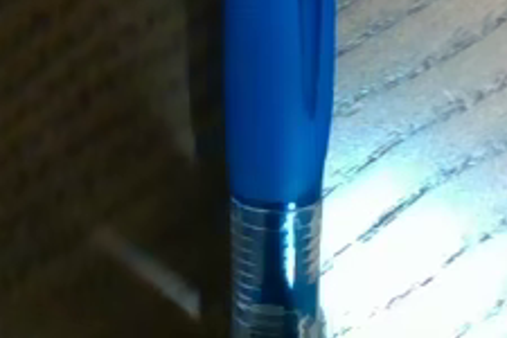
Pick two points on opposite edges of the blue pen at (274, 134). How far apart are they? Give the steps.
True size ≈ 1.1 cm
Edge pixels: (227, 134), (326, 135)
Size in pixels = √((326 - 227)² + (135 - 134)²) = 99 px
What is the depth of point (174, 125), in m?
0.084
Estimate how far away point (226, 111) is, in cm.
8.0
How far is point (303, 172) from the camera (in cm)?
7.8
